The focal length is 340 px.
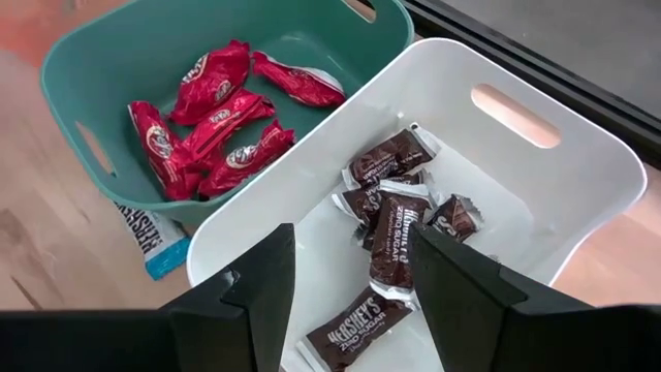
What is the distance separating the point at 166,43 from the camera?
24.5cm

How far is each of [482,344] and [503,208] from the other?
7.37 inches

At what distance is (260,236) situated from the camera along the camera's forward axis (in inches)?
7.90

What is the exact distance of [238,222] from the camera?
0.170 m

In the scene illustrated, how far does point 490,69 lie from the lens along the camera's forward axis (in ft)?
0.633

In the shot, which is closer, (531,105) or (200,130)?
(531,105)

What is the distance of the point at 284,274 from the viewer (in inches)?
3.28

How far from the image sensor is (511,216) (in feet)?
0.748

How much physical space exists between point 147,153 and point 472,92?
221 mm

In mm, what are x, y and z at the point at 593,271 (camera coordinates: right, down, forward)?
(177, 58, 223)

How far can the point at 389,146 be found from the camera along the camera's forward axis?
0.236 meters

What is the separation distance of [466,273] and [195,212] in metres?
0.150

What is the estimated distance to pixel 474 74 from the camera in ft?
0.658

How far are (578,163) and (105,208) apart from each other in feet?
1.002

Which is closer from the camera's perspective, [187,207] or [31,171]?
[187,207]

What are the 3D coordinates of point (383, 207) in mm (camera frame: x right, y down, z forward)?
(34, 14, 212)

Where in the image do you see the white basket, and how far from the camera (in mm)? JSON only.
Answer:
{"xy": [578, 177], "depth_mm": 182}

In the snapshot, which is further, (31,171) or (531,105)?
(31,171)
